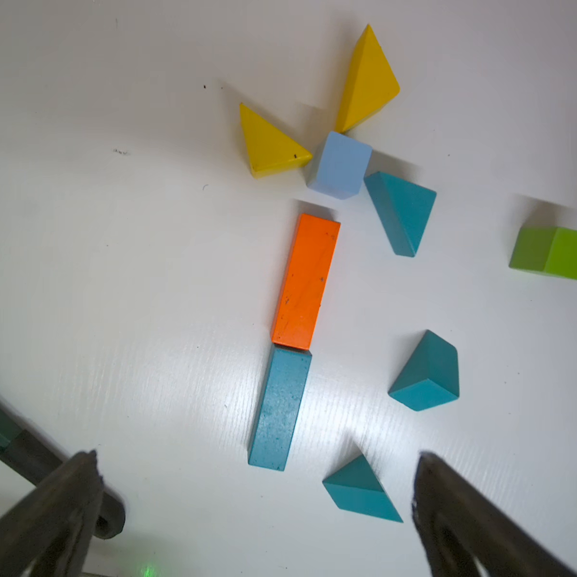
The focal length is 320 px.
[INFO] true width of the orange bar at (317, 231): 29 mm
[INFO] length estimate for the orange bar at (317, 231): 88 mm
[INFO] the teal block at (288, 369) range from camera: 238 mm
[INFO] the teal block at (288, 369) span: 90 mm
[INFO] width of the teal block at (288, 369): 29 mm
